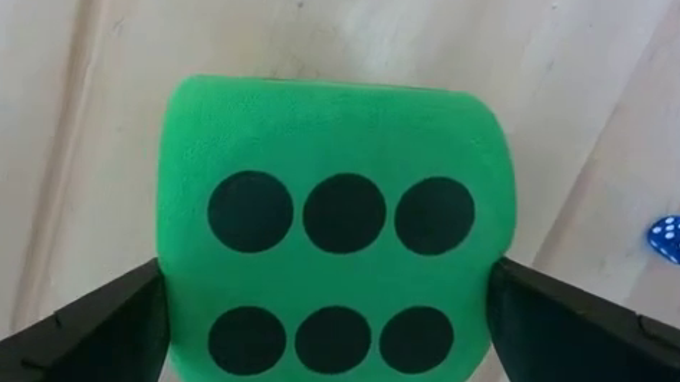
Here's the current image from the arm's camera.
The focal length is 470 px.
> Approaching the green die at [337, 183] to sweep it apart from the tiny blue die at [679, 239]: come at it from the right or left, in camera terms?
right
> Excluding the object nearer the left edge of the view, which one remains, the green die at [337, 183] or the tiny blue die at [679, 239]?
the tiny blue die
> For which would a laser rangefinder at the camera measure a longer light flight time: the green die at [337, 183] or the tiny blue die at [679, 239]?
the tiny blue die
